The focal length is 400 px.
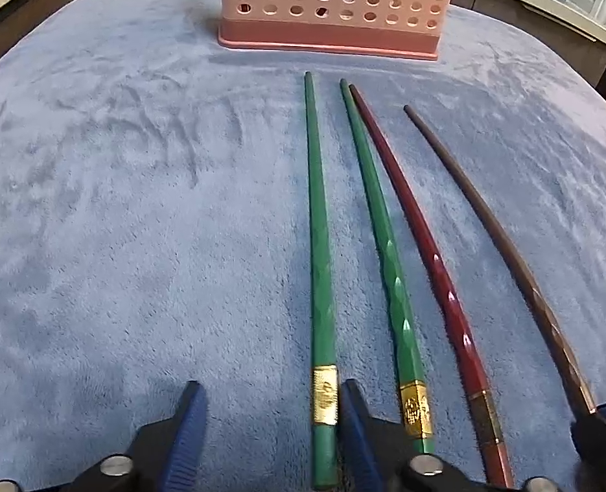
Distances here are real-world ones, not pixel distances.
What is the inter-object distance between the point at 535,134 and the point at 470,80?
72 mm

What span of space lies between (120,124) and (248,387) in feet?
0.531

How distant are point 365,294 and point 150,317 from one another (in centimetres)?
7.9

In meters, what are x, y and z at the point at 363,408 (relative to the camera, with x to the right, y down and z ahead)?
(0.017, 0.044, 0.102)

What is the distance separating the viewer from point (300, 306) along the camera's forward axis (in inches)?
5.60

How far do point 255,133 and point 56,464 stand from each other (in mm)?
175

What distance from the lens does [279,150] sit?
0.196 metres

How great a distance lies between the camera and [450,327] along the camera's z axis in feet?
0.467

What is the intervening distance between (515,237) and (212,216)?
0.146 meters

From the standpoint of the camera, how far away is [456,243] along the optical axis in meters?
0.172

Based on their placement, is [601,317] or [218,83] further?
[218,83]

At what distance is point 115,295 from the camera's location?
0.440 ft

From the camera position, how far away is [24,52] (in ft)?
0.889

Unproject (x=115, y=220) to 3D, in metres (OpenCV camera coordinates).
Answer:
(-0.079, -0.012, 0.156)

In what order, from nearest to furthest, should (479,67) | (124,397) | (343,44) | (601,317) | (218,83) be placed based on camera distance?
1. (124,397)
2. (601,317)
3. (218,83)
4. (343,44)
5. (479,67)

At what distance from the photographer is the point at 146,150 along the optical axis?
186 mm

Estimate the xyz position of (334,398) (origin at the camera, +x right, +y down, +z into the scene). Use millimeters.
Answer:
(11, 48, 119)

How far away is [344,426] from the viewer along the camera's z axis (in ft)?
0.350

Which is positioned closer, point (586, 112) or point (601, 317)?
point (601, 317)

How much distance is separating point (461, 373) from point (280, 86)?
194 millimetres

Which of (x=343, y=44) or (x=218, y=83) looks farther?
(x=343, y=44)

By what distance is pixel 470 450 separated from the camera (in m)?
0.114

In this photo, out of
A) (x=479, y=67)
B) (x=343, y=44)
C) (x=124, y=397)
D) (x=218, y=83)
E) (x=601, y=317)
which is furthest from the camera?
(x=479, y=67)
